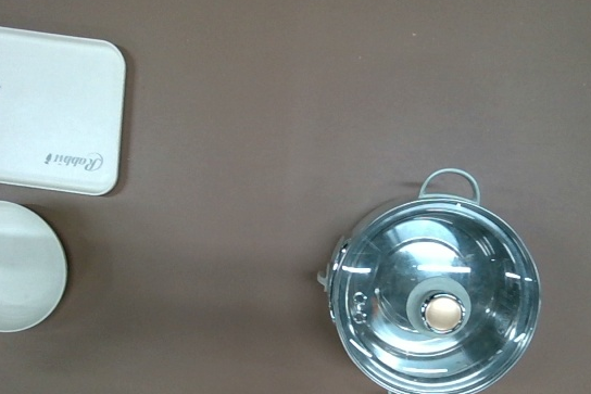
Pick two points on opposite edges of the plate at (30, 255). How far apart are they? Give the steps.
Real span ≈ 17.8 cm
Edges: (31, 211), (31, 327)
Span in the image = 327 - 211 = 116 px
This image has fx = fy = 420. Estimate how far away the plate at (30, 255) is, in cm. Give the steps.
Distance from the camera = focal length · real span / span in the image = 420 · 17.8 / 116 = 64.4 cm
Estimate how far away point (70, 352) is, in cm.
65.9
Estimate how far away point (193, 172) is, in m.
0.619
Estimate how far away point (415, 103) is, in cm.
59.6
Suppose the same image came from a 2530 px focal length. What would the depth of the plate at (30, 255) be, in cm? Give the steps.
Distance from the camera = focal length · real span / span in the image = 2530 · 17.8 / 116 = 388.2 cm
